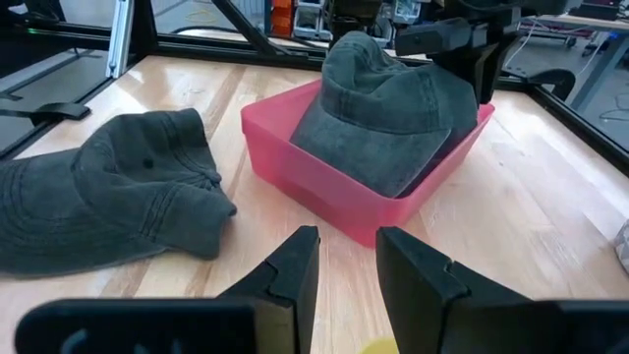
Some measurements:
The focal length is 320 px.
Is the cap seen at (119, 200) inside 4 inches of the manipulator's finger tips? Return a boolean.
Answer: False
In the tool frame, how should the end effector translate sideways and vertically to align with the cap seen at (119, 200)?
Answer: Left 6.1 inches, then down 1.5 inches
